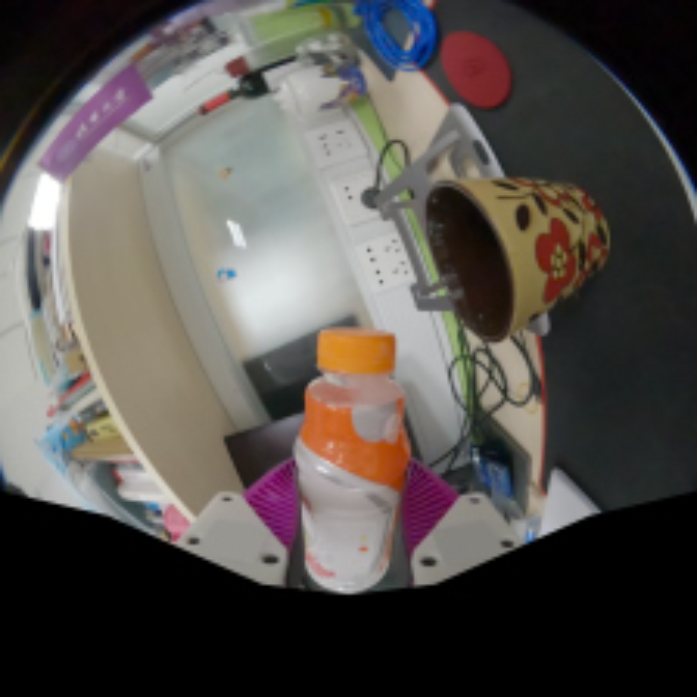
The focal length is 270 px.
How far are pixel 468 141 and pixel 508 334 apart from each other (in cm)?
19.2

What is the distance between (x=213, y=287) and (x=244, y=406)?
0.228 meters

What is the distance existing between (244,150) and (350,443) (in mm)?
532

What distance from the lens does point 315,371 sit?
1.574 ft

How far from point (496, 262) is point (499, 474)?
36.8cm

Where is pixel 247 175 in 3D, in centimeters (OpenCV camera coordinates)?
(-18.7, -31.0, 39.5)

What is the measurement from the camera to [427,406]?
48.5 centimetres

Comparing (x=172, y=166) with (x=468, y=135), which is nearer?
(x=468, y=135)

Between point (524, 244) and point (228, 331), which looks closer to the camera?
point (524, 244)

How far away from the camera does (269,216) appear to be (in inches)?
16.42

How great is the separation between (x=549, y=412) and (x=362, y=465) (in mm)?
255

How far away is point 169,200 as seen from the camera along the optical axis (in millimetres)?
379

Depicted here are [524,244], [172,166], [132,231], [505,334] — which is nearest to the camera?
[524,244]

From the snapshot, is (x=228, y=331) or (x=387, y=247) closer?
(x=387, y=247)

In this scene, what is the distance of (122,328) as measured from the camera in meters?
0.276

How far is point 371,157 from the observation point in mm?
365

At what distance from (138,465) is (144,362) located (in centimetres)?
19.5

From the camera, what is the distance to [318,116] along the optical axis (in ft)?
1.115

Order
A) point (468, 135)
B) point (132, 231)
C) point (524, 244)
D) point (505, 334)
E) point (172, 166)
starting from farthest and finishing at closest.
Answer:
1. point (172, 166)
2. point (132, 231)
3. point (468, 135)
4. point (505, 334)
5. point (524, 244)

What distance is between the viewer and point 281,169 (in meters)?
0.397

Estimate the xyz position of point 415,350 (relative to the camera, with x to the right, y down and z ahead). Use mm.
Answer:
(111, 5, 457)

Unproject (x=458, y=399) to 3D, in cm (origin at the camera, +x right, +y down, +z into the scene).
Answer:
(20.3, 9.9, 47.3)

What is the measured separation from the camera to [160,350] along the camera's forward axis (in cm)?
35.1
